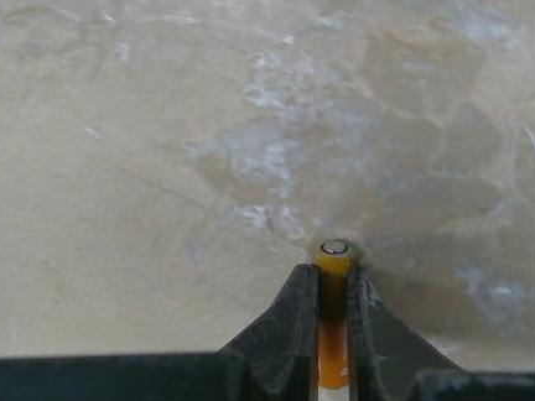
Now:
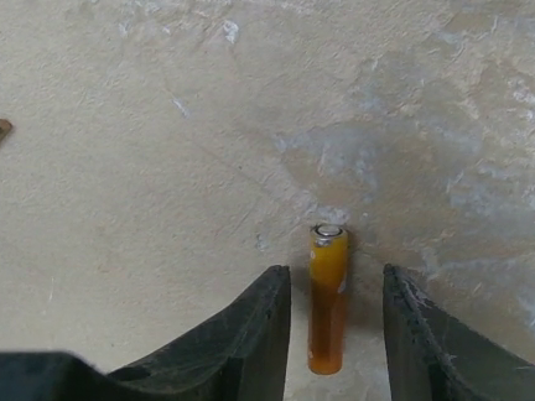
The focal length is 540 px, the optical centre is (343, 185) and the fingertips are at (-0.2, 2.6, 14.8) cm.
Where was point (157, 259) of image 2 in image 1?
[103, 283]
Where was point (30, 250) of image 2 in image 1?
out of view
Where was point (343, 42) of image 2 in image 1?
[229, 43]
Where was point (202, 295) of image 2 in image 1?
[152, 311]
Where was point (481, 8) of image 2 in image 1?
out of view
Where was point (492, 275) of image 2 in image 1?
[421, 249]
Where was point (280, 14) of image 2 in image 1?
[164, 27]
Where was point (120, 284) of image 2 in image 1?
[74, 312]
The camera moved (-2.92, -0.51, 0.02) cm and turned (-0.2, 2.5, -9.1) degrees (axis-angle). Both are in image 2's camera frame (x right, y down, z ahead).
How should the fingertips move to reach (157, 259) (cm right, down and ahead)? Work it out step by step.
Match in image 1: (103, 283)
Lens distortion: small
Without the rotation = (103, 283) rotated by (0.2, -2.5, 9.1) degrees = (62, 241)
Disparity in x = 62 - 157 = -95 px
Pixels from centre = 62 - 343 = -281 px
Depth = (focal length * move right - pixels from centre * move ahead) / disparity = (540 * (-2.92) - (-281) * 0.02) / (-95) = (-1576.8 - (-5.62)) / (-95) = -1571.18 / (-95) = 16.5 cm
Right of the camera = (x - centre x) * depth / focal length = (157 - 343) * 16.5 / 540 = -5.7 cm
Down from the camera = (y - centre y) * depth / focal length = (259 - 185) * 16.5 / 540 = 2.3 cm
Offset = (right, down, depth) - fingertips = (-5.7, 2.3, 16.5) - (-0.2, 2.6, 14.8) = (-5.5, -0.3, 1.7) cm
Would the fingertips close on that exact spot? no
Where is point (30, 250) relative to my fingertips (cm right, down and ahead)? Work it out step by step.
Match in image 1: out of view, so can't triangulate
Estimated depth ~ 16.8 cm
Right of the camera = (x - centre x) * depth / focal length = (30 - 343) * 16.8 / 540 = -9.7 cm
Down from the camera = (y - centre y) * depth / focal length = (250 - 185) * 16.8 / 540 = 2.0 cm
Offset = (right, down, depth) - fingertips = (-9.7, 2.0, 16.8) - (-0.2, 2.6, 14.8) = (-9.5, -0.6, 2.0) cm
Would the fingertips close on that exact spot? no
